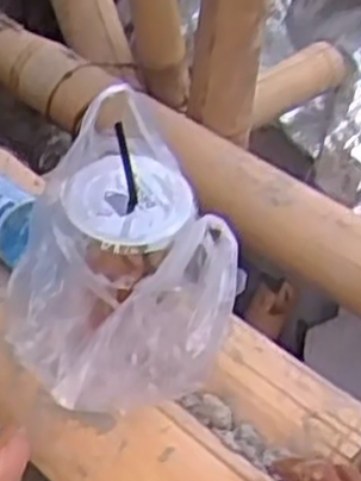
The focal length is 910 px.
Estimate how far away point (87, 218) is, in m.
0.581
